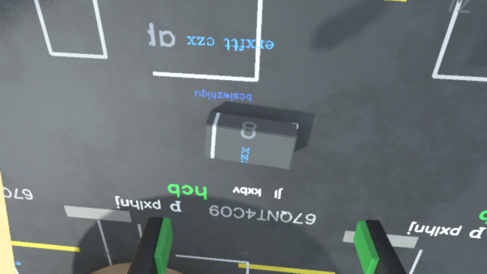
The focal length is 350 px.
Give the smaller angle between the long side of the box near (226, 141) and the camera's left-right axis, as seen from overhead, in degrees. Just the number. 6
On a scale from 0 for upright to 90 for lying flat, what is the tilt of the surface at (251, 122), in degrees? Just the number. 0
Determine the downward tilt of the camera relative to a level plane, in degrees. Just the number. 57
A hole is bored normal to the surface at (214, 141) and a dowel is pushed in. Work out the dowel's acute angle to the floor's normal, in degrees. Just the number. 0
